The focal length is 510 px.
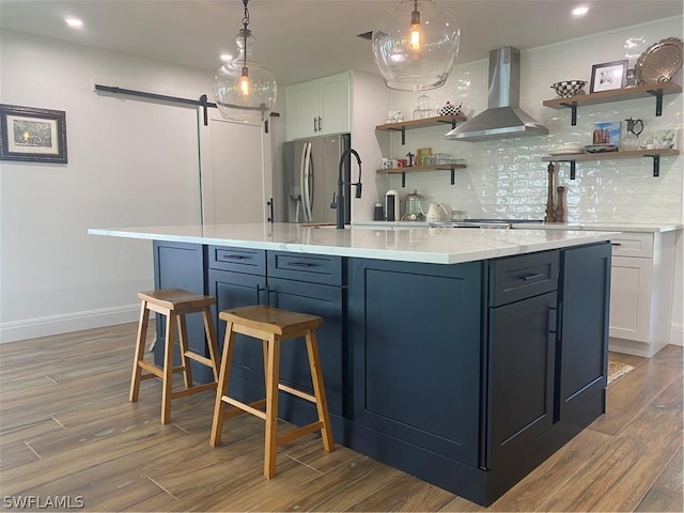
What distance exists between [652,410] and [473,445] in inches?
56.0

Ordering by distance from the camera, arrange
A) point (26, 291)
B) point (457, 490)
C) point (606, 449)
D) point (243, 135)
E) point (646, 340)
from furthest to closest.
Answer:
point (243, 135) → point (26, 291) → point (646, 340) → point (606, 449) → point (457, 490)

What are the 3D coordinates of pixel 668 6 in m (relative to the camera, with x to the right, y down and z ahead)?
(2.29, -1.75, 3.61)

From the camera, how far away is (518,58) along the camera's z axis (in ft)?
15.1

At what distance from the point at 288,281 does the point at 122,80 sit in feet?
10.9

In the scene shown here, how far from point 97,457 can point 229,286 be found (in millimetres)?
1017

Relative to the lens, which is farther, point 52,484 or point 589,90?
point 589,90

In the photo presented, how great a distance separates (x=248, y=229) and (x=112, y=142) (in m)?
2.32

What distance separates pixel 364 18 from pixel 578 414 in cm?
300

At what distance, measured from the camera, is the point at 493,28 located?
4016 mm

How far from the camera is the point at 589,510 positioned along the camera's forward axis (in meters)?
1.77

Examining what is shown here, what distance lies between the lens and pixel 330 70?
5.28m

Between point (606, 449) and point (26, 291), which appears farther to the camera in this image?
point (26, 291)

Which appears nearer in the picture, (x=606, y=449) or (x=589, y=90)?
(x=606, y=449)

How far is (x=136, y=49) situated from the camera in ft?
14.9

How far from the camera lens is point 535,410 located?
205 cm

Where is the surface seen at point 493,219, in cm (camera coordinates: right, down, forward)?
(143, -35, 488)

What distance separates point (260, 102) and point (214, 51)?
1.74 m

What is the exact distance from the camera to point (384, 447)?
210 cm

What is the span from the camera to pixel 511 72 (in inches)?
179

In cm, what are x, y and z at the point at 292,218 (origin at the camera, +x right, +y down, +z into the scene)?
(-57, -44, 594)

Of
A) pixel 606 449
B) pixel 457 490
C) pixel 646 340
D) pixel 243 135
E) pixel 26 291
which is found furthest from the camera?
pixel 243 135

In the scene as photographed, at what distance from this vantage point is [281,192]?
6.07 metres
